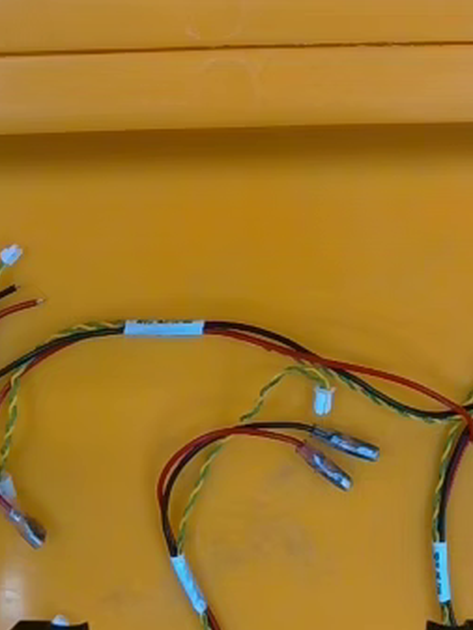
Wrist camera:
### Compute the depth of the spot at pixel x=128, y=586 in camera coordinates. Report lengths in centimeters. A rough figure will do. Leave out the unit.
25

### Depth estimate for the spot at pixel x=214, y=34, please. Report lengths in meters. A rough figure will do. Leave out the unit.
0.14

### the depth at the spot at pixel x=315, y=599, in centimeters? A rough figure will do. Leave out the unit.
26

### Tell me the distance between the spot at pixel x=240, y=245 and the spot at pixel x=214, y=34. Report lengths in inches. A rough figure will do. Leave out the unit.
3

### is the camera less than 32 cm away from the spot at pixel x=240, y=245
yes

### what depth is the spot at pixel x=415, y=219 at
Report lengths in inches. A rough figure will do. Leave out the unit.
8

